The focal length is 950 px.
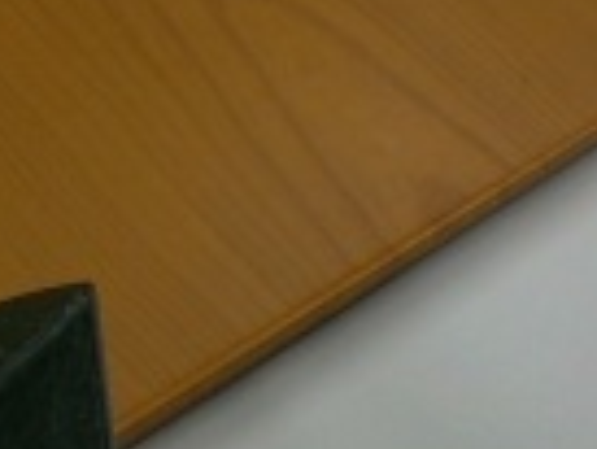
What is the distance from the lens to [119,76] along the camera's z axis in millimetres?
264

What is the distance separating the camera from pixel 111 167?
9.64 inches

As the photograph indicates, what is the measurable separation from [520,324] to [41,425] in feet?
0.49

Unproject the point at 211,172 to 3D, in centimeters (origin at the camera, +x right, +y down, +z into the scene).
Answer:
(-2.0, -1.3, 24.3)

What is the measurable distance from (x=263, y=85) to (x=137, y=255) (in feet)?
0.20

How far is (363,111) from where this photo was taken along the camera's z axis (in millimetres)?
253

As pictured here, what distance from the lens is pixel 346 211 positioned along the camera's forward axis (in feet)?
0.77

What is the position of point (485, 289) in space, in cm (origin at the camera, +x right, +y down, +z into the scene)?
(4.5, 1.6, 22.1)

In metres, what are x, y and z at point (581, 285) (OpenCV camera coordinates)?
(0.068, 0.015, 0.220)

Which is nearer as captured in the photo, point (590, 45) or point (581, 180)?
point (581, 180)

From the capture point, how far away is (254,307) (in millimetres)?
218

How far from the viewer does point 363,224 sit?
0.756 feet

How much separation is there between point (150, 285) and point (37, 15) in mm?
99

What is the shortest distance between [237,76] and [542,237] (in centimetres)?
9.3

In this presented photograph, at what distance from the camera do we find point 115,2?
0.28 m

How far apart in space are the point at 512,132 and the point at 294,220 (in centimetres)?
6.3

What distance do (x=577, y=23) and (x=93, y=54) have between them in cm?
13.6

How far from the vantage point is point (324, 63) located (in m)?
0.27

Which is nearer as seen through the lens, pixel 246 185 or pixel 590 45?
pixel 246 185

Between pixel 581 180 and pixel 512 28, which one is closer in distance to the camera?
pixel 581 180

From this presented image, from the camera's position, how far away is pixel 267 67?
0.869 ft
